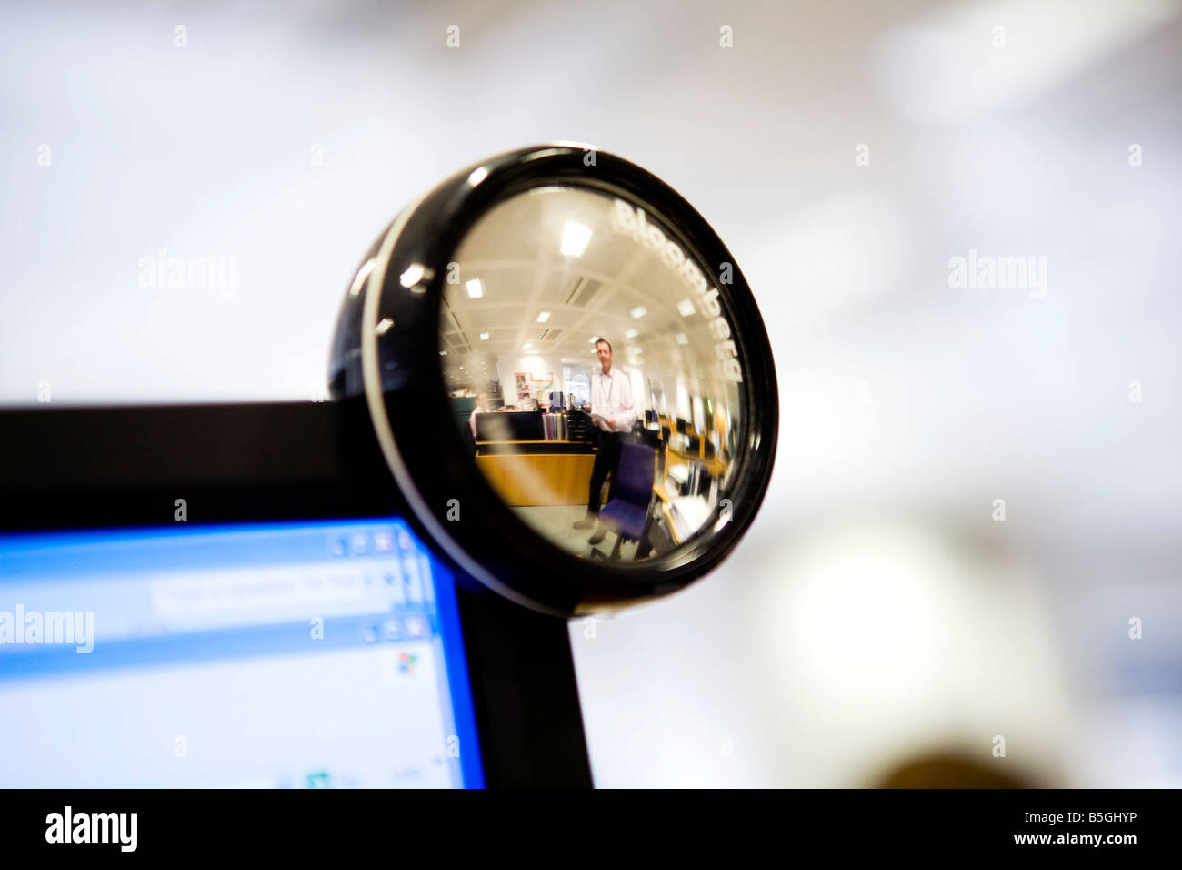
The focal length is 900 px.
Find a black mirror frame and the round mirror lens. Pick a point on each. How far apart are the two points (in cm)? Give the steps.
Black mirror frame: pixel (425, 420), depth: about 9.6 cm
Round mirror lens: pixel (592, 370), depth: about 11.0 cm
Difference across the image: about 1.9 cm
Depth difference = 11.0 - 9.6 = 1.4 cm
Distance = sqrt(difference across the image^2 + depth difference^2) = sqrt(1.9^2 + 1.4^2) = 2.4 cm
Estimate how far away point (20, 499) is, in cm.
9.9
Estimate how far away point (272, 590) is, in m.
0.106
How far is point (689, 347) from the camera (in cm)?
11.7
